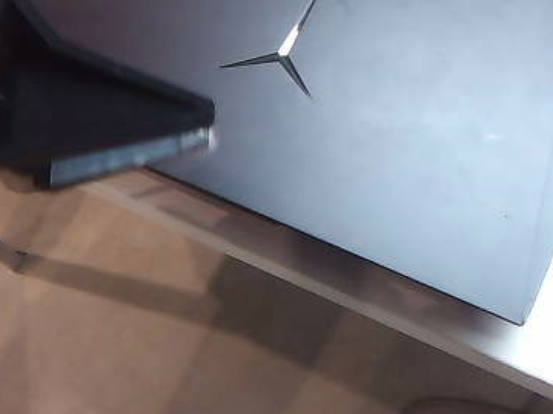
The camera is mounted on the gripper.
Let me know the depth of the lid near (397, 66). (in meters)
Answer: 0.40
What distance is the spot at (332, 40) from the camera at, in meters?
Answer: 0.42
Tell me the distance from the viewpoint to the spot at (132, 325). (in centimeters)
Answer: 118
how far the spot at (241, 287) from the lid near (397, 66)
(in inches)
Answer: 32
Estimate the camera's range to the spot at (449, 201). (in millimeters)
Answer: 362
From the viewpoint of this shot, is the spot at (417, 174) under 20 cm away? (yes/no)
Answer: No.
